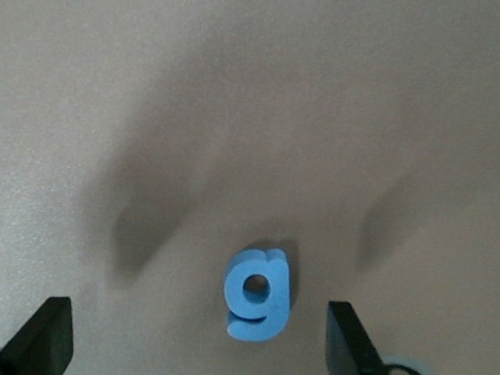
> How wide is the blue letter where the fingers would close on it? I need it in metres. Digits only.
0.023
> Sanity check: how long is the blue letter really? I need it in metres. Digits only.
0.034
